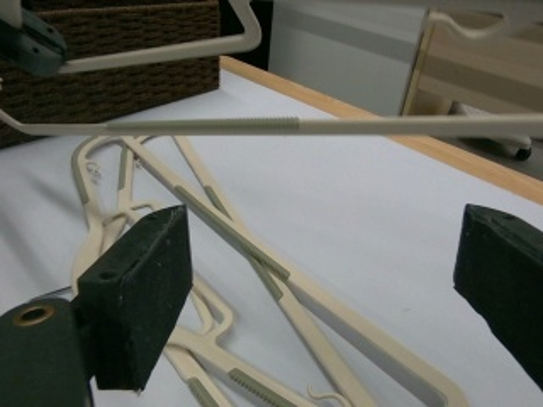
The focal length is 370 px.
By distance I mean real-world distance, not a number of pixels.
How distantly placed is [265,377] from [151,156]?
0.869ft

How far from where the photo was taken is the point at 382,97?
1.528 m

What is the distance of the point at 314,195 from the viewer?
36.0 centimetres

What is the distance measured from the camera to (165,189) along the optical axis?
0.359 m

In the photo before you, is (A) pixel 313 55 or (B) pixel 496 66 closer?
(B) pixel 496 66

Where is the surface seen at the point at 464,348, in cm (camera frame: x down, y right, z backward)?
(9.6, 12.7, -23.5)

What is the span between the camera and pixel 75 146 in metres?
0.411

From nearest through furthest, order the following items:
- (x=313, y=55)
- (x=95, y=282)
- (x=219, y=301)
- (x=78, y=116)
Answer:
(x=95, y=282), (x=219, y=301), (x=78, y=116), (x=313, y=55)

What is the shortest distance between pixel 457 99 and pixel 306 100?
1.043 m

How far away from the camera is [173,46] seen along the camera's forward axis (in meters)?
0.308

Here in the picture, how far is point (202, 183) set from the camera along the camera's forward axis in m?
0.363

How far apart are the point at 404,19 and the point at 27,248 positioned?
144.3cm

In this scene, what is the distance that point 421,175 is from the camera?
15.67 inches

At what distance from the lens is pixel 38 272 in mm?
273

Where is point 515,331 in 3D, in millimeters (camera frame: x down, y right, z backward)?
(27, 52, -75)

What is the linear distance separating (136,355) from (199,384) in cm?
16.0

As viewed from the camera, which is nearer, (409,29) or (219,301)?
(219,301)
